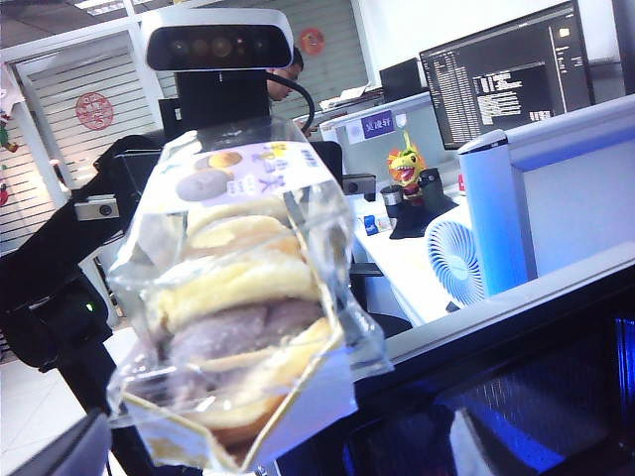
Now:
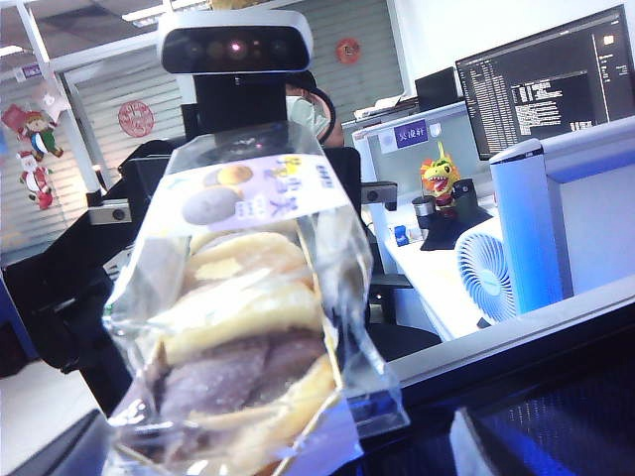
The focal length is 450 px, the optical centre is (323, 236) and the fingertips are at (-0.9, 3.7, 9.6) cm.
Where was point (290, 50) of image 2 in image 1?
[272, 48]
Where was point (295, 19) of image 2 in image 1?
[276, 18]
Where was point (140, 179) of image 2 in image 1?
[128, 175]
